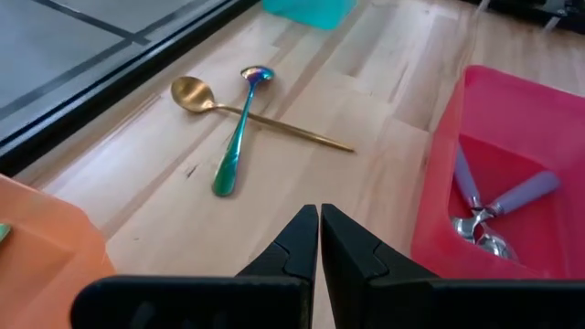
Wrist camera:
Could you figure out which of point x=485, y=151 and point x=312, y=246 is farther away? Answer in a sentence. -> Of point x=485, y=151 and point x=312, y=246, the one with the larger depth is point x=485, y=151.
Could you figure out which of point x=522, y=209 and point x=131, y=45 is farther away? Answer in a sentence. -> Of point x=522, y=209 and point x=131, y=45, the one with the larger depth is point x=131, y=45.
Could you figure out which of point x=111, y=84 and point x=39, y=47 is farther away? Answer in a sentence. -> Of point x=111, y=84 and point x=39, y=47, the one with the larger depth is point x=39, y=47.
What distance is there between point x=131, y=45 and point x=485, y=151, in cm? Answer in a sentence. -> Taking depth into account, point x=131, y=45 and point x=485, y=151 are 195.4 cm apart.
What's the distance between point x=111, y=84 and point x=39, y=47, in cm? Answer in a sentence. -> The distance of point x=111, y=84 from point x=39, y=47 is about 191.6 cm.
